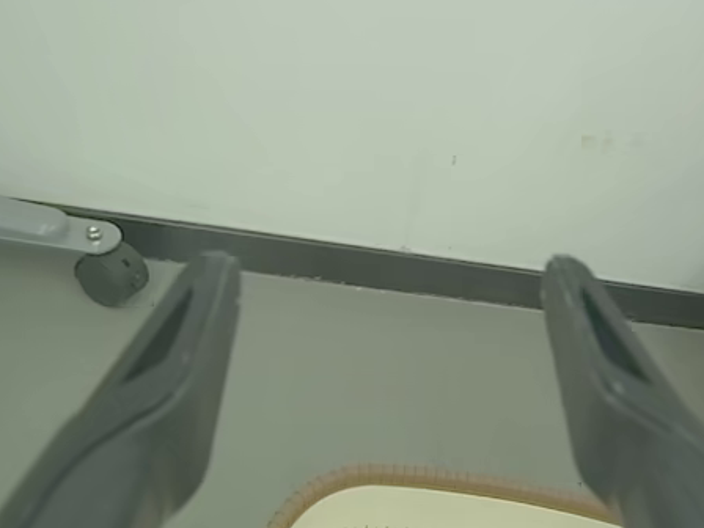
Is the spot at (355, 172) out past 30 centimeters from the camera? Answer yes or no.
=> Yes
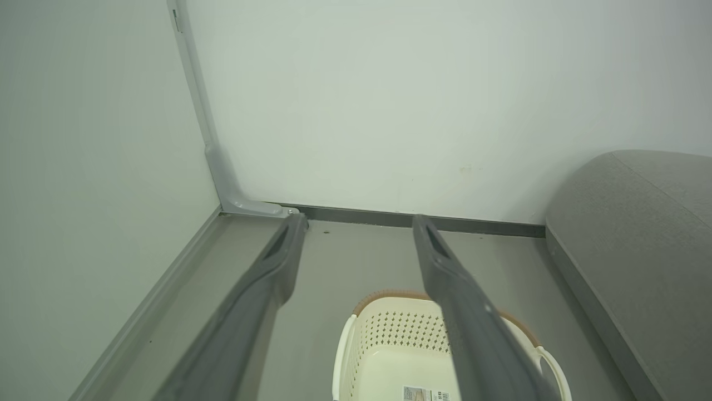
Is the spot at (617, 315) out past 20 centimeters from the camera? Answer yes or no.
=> Yes
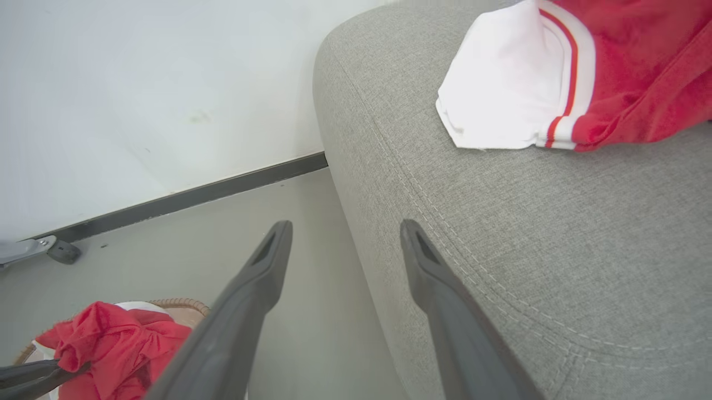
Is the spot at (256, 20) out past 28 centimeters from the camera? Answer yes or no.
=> Yes
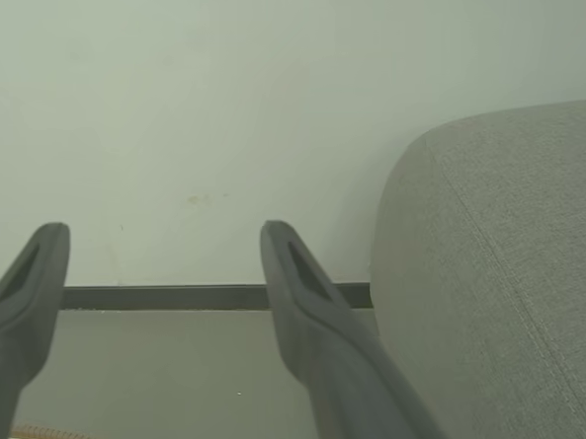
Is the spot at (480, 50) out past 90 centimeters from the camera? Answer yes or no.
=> No
